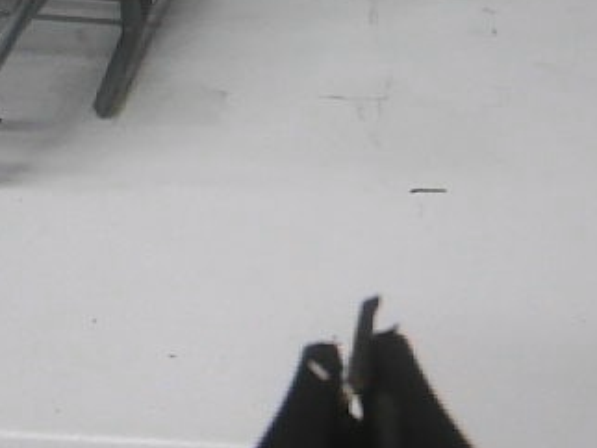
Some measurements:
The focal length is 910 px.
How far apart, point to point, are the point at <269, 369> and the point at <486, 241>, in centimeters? 10.4
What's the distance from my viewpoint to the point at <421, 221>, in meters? 0.368
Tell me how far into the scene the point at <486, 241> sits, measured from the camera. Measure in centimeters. 35.7
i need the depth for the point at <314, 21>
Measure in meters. 0.502
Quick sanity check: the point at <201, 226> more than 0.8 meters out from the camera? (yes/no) no
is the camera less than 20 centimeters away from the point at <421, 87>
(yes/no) no
